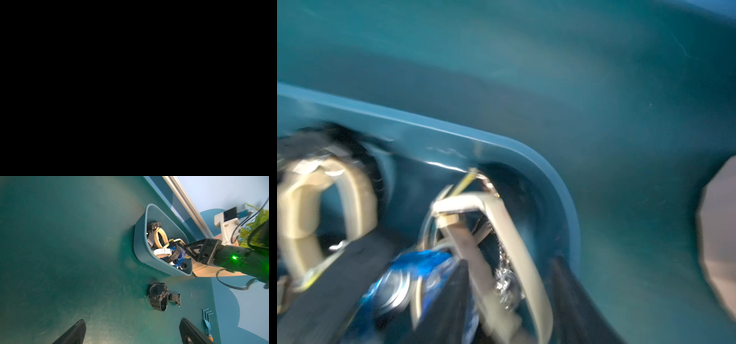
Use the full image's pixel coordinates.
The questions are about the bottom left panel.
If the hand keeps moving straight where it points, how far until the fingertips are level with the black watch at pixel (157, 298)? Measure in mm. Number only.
112
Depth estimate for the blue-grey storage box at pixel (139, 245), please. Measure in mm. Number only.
240
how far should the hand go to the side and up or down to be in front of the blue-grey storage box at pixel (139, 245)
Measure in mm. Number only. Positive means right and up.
(16, 18)
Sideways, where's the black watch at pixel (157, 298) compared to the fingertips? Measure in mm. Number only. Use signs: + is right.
62
